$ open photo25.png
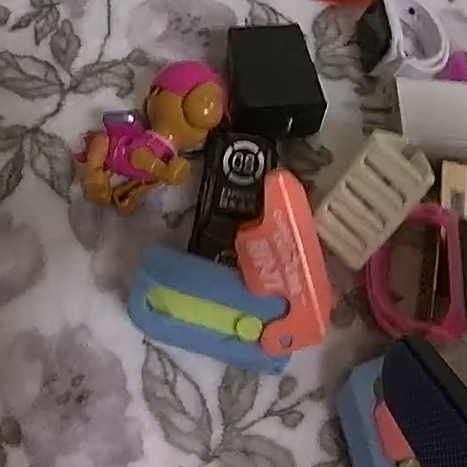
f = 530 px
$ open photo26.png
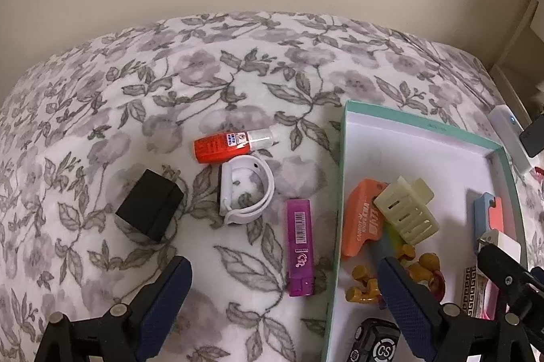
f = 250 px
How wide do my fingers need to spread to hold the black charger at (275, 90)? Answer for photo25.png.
43 millimetres
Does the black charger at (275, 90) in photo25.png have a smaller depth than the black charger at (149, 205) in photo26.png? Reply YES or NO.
NO
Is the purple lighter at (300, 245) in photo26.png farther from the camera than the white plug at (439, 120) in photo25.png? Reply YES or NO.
NO
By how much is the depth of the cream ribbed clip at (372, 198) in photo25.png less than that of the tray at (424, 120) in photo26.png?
33 millimetres
